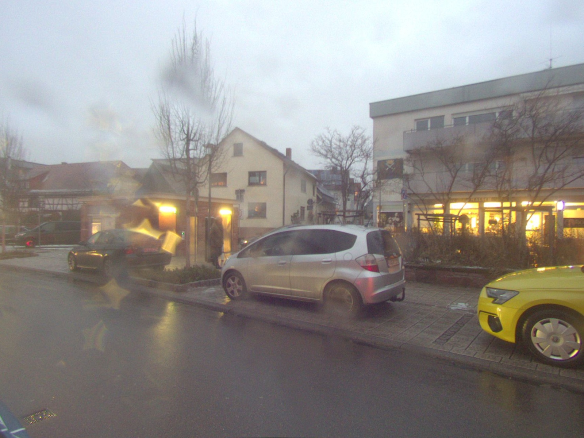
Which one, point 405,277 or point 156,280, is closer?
point 405,277

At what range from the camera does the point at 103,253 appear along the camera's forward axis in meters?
10.5

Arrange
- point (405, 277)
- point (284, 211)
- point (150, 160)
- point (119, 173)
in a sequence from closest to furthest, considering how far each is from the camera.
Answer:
point (405, 277) → point (284, 211) → point (119, 173) → point (150, 160)

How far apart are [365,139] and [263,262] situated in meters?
6.45

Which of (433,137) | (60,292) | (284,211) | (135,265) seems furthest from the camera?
(284,211)

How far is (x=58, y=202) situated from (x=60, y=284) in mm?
46429

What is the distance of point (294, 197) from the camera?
33.7 m

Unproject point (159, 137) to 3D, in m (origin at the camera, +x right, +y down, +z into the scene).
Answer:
(-3.69, -2.22, 10.01)

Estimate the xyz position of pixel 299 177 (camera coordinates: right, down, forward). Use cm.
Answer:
(66, -394, 3522)

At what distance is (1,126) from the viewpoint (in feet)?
57.4

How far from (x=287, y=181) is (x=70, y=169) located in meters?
39.2

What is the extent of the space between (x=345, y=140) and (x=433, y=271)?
500cm

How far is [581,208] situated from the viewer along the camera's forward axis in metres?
20.7

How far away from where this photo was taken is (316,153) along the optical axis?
480 inches

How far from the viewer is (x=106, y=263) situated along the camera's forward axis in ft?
34.7

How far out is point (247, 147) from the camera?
104ft

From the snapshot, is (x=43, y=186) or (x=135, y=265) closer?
(x=135, y=265)

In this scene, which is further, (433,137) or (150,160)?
(150,160)

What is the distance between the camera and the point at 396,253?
6205 millimetres

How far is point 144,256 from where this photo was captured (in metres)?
10.4

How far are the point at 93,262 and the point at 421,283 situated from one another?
9601 millimetres

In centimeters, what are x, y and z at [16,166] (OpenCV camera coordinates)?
(-1419, -264, 1820)

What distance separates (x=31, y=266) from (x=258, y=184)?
19.4 metres
